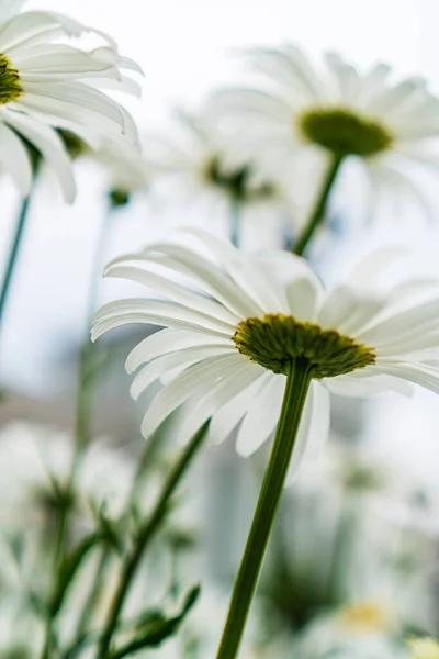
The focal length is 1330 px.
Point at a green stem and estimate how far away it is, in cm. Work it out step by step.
Location: (145, 538)
Edges: (97, 657), (204, 424)
Size in pixels = sqrt((204 - 97)^2 + (657 - 424)^2) = 256 px
Real size ≈ 5.4 cm
Distance = focal length * real size / size in pixels = 1330 * 5.4 / 256 = 28.1 cm
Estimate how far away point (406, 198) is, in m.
0.36
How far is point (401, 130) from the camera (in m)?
0.33
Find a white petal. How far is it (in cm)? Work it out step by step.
Location: (199, 275)
Edges: (148, 246), (259, 310)
Size in pixels = sqrt((259 - 148)^2 + (310 - 246)^2) = 128 px
Real size ≈ 2.0 cm
Distance = focal length * real size / size in pixels = 1330 * 2.0 / 128 = 20.8 cm
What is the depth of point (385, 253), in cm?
21.7
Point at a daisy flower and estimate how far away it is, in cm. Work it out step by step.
Location: (216, 178)
Edges: (152, 136), (281, 224)
Size in pixels = sqrt((281 - 152)^2 + (224 - 136)^2) = 156 px
Real size ≈ 4.7 cm
Distance = focal length * real size / size in pixels = 1330 * 4.7 / 156 = 40.1 cm
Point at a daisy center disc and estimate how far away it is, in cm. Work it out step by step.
Location: (300, 343)
Edges: (235, 334), (374, 360)
Size in pixels = sqrt((374 - 235)^2 + (360 - 334)^2) = 141 px
Real size ≈ 2.4 cm
Distance = focal length * real size / size in pixels = 1330 * 2.4 / 141 = 22.6 cm
